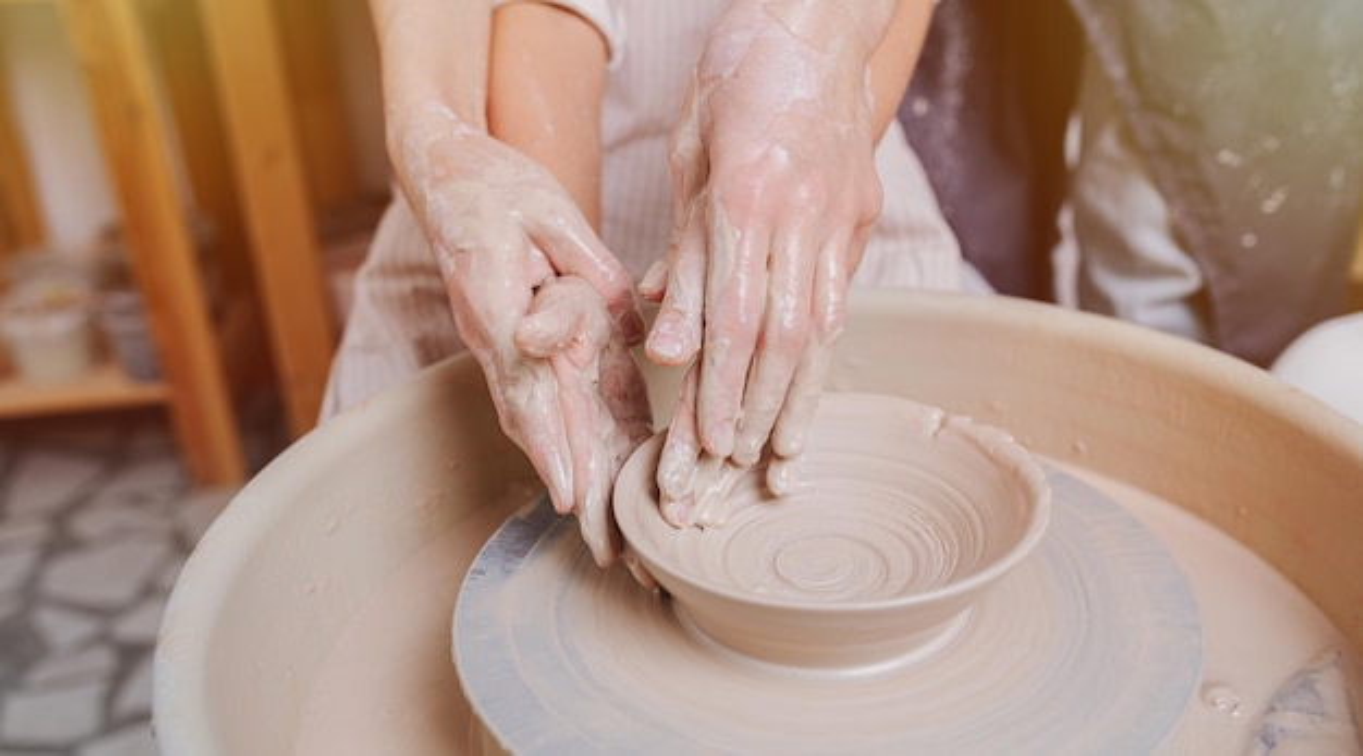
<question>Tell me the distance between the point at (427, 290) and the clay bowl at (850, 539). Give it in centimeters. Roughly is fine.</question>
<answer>around 31cm</answer>
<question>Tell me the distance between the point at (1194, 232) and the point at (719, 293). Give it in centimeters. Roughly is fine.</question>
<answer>around 42cm</answer>
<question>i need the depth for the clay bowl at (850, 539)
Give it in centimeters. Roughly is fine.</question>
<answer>around 72cm</answer>
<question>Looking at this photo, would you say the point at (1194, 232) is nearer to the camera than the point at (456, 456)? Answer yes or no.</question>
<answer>no</answer>
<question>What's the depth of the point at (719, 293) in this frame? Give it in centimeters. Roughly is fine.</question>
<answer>around 68cm</answer>
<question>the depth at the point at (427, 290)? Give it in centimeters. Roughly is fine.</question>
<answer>around 95cm</answer>
